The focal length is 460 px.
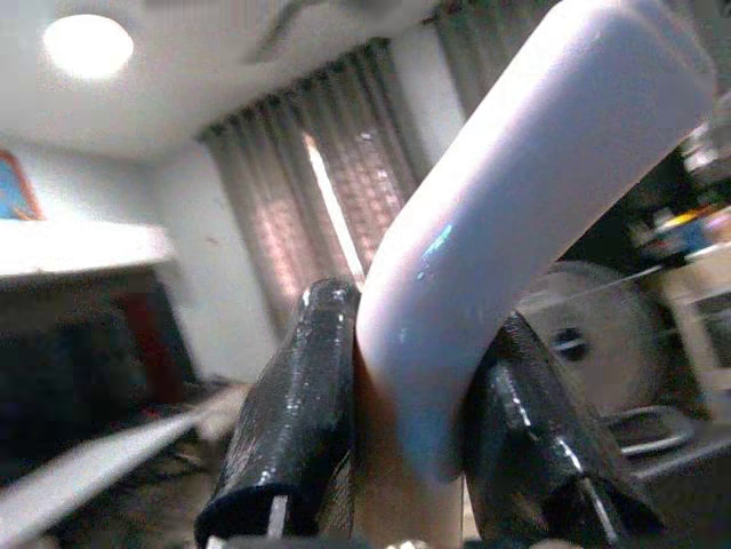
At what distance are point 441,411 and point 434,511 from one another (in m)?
0.021

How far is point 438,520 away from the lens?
0.254 feet

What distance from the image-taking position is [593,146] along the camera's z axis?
0.061m

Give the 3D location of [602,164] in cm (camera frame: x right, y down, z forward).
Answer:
(3.2, -1.4, 6.2)

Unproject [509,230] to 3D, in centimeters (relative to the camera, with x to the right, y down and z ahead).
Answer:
(1.9, -0.5, 6.2)

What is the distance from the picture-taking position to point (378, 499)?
2.96 inches

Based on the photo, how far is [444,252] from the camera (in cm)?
6.3

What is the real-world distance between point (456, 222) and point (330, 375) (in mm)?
27

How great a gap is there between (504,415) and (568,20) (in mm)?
53

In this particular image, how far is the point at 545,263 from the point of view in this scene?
65 mm

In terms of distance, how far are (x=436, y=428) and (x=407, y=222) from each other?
3.1 centimetres

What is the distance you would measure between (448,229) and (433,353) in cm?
1.8

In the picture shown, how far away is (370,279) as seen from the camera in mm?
73

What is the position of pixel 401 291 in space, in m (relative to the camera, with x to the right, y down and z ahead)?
(0.005, 0.003, 0.065)

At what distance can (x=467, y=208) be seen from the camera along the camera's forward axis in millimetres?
62

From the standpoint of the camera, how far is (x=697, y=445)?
3.297 feet

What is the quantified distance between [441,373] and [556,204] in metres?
0.028

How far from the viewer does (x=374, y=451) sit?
0.237ft
